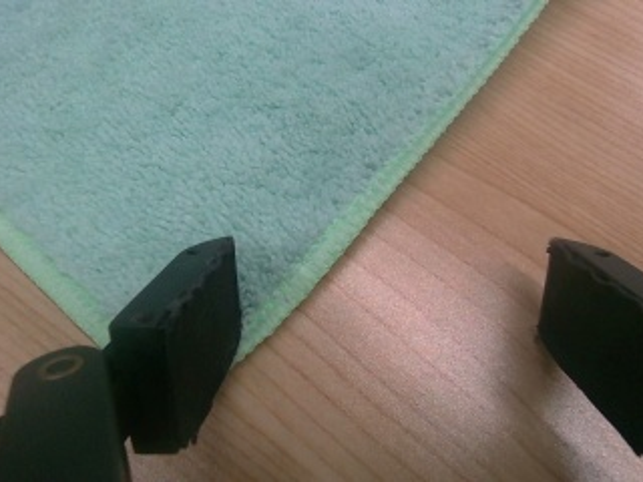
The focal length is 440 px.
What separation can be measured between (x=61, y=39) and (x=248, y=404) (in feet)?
0.44

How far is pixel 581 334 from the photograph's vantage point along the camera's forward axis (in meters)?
0.07

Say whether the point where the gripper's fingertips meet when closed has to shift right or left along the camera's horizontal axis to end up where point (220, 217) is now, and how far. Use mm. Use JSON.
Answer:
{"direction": "left", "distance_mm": 42}

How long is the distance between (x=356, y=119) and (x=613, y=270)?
8.1 centimetres

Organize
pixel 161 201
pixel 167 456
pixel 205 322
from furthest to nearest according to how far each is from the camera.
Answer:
pixel 161 201
pixel 167 456
pixel 205 322

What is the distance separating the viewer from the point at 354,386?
3.94 inches

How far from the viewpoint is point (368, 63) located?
0.14m

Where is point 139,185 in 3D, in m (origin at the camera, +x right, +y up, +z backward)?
(-0.050, 0.015, -0.124)

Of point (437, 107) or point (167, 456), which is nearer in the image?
point (167, 456)

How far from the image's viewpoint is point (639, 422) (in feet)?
0.20

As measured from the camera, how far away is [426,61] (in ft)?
0.44

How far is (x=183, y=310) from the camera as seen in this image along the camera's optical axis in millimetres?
69

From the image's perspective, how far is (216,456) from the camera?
0.10m

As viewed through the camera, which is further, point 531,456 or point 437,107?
point 437,107

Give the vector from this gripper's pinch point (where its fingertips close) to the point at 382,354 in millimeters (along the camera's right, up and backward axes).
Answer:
(-2, -20, 9)

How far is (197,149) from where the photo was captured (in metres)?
0.13

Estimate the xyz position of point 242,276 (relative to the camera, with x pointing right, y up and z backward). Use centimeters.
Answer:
(-1.9, -0.8, -10.7)

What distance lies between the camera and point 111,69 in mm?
142

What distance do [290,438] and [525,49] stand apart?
0.13 metres

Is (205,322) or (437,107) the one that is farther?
(437,107)

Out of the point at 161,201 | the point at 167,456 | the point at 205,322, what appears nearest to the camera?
the point at 205,322

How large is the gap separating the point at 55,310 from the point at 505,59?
0.15 metres

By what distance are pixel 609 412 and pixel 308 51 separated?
125 millimetres

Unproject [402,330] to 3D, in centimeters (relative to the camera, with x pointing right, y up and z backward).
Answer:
(2.0, -2.1, -10.4)

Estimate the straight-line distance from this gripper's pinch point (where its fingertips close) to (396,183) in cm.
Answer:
2.4

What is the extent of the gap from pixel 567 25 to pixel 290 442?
0.15m

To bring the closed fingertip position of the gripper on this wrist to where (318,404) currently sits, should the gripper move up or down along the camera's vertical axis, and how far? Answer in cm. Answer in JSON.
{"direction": "down", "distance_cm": 3.1}
